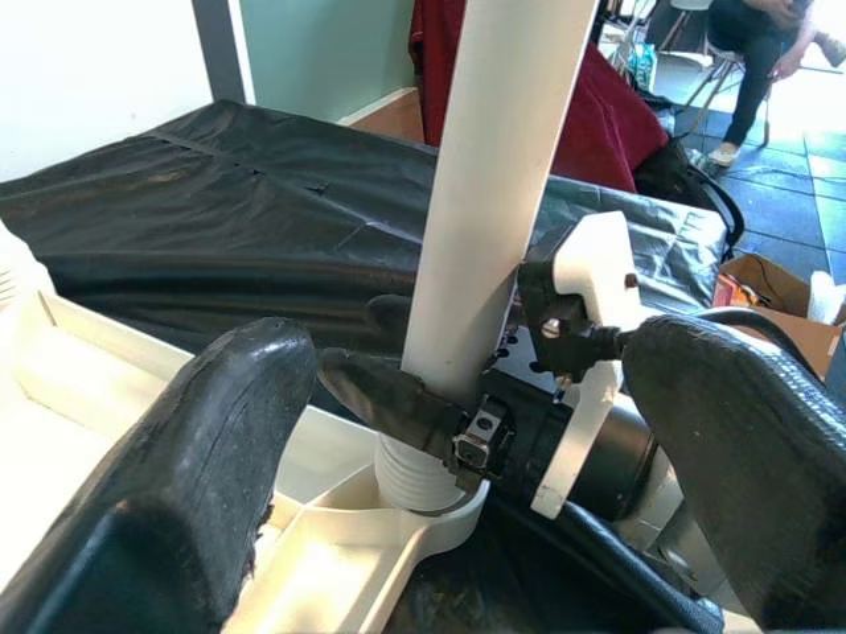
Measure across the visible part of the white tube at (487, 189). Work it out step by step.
Real size ≈ 3.9 cm
Opposite edges: (435, 175), (538, 204)
Size in pixels = √((538 - 435)² + (204 - 175)²) = 107 px
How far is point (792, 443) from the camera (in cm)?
6.3
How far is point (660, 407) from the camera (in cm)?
9.2
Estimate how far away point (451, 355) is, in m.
0.218
